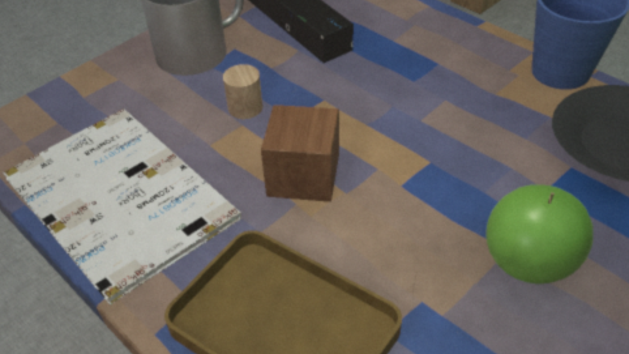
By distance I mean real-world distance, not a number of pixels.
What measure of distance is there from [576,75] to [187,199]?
1.402 feet

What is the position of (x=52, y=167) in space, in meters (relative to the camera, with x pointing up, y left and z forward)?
(0.009, 0.267, 0.669)

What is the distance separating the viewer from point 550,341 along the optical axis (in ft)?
1.721

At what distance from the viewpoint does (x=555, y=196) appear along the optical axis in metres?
0.532

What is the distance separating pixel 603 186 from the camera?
642 millimetres

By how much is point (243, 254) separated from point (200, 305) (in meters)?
0.064

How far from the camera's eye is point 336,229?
613 mm

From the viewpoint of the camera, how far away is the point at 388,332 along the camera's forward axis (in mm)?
530

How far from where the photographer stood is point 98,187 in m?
0.647

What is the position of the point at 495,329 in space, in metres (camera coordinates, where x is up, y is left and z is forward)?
(-0.123, -0.144, 0.533)

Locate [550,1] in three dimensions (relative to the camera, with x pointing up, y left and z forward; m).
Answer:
(0.185, -0.250, 0.741)

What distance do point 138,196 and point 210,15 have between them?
0.775 ft

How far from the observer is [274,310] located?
1.797ft

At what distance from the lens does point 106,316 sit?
552 mm

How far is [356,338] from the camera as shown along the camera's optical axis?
526mm
